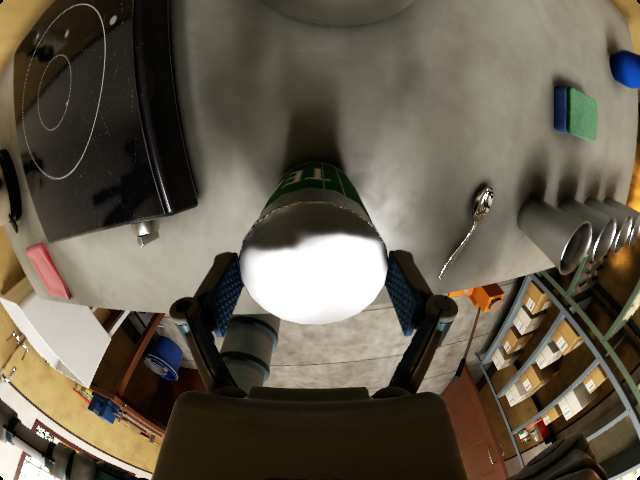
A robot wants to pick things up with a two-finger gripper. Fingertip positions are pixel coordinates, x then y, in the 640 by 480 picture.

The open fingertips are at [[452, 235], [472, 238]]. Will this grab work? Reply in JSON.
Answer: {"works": true}

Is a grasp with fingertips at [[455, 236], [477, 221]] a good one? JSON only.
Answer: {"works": false, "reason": "finger_hits_object"}

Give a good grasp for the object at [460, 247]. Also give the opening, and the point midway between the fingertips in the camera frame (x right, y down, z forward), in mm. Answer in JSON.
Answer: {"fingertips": [[461, 192], [478, 237]], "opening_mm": 74, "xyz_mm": [185, -29, 252]}

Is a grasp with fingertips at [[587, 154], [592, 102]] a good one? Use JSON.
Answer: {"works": false, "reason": "misses"}

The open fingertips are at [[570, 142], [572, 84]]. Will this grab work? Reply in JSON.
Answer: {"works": true}

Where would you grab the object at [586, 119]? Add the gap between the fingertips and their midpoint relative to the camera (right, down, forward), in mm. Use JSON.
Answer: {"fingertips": [[571, 142], [572, 85]], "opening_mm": 86, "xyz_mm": [359, -179, 166]}

